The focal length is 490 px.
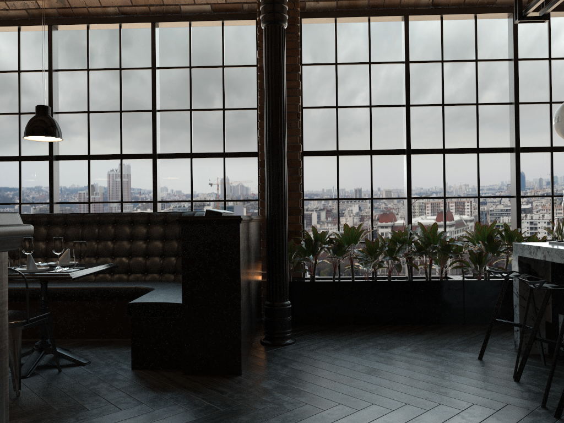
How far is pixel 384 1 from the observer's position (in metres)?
5.55

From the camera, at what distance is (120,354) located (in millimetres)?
4107

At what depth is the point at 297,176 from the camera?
550cm

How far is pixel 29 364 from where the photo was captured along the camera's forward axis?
11.9ft

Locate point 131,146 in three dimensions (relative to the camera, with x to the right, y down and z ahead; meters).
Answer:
(-1.78, -0.77, 5.78)

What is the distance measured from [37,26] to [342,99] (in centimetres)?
370

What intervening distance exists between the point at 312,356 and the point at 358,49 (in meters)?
3.57

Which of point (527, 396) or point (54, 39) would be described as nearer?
point (527, 396)

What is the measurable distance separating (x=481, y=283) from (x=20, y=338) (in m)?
4.21

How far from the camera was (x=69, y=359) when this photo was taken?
3.82 meters

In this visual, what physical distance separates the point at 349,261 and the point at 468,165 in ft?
5.78

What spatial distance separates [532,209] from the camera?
5608mm

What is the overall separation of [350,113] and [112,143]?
283cm

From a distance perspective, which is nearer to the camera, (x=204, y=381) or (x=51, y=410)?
(x=51, y=410)

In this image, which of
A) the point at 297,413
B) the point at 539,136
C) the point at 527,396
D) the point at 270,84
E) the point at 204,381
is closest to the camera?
the point at 297,413

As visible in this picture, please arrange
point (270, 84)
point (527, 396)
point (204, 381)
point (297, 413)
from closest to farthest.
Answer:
point (297, 413), point (527, 396), point (204, 381), point (270, 84)

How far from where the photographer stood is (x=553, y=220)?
5.59 meters

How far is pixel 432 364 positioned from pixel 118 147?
4175 millimetres

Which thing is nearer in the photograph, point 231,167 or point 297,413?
point 297,413

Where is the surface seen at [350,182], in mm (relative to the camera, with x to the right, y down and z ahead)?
(798, -337, 5684)

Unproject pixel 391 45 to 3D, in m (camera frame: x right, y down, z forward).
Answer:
(1.28, -1.93, 5.68)

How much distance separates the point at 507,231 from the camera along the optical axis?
5.17 m

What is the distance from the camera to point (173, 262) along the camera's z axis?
503cm
